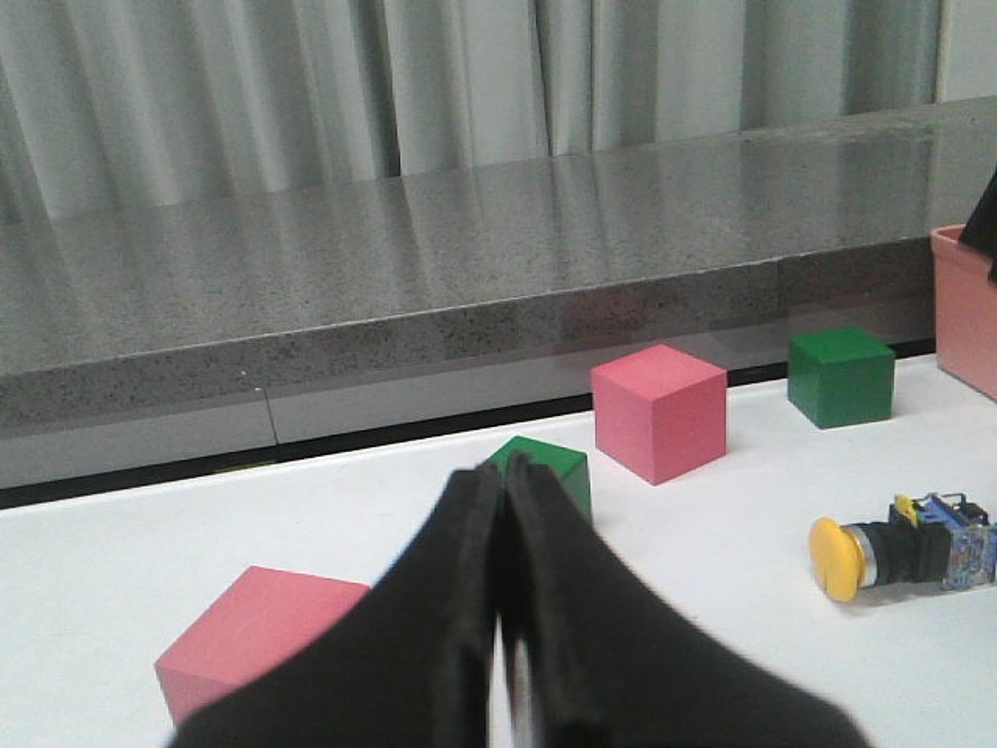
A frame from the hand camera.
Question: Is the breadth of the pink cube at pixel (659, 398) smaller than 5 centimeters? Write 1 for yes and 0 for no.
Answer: 0

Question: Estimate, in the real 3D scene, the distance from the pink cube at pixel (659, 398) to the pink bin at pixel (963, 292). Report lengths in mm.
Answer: about 236 millimeters

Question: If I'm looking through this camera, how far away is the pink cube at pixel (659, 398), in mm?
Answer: about 449 millimeters

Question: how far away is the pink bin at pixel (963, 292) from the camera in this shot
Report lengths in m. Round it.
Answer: about 0.52 meters

